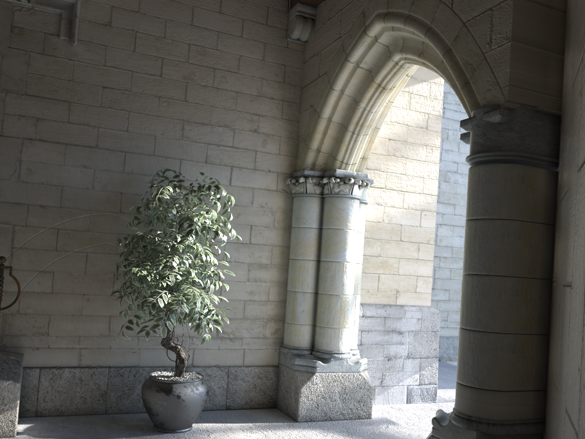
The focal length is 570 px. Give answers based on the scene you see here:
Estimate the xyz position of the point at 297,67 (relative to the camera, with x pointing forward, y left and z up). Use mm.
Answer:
(4333, -34, 1138)

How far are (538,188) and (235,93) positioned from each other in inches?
93.8

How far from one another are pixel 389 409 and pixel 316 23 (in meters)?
2.93

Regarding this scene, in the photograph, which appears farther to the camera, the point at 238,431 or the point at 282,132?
the point at 282,132

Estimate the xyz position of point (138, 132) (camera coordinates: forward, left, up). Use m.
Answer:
(3.83, 1.03, 0.58)

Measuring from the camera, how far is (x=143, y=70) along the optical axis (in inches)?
152

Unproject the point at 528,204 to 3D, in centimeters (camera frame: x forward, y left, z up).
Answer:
(236, -97, 6)

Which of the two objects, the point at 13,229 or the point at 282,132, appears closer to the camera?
the point at 13,229

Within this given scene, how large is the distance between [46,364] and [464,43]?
3019 millimetres

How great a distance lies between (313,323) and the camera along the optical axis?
403 cm

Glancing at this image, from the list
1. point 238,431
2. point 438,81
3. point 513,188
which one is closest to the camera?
point 513,188

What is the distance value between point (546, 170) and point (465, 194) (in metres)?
5.09

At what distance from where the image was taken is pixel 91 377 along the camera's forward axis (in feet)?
11.8

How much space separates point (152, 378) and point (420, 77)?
3.19 m

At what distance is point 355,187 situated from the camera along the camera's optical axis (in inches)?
158

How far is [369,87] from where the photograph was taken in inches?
146

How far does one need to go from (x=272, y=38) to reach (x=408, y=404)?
303 centimetres

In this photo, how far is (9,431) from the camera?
3.06 meters

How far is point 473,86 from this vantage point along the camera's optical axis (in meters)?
2.55

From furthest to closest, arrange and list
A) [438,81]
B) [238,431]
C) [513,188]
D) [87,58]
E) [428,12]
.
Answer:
[438,81], [87,58], [238,431], [428,12], [513,188]

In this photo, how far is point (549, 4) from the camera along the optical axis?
247cm

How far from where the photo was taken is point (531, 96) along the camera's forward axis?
7.88 feet

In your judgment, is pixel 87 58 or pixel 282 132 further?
pixel 282 132
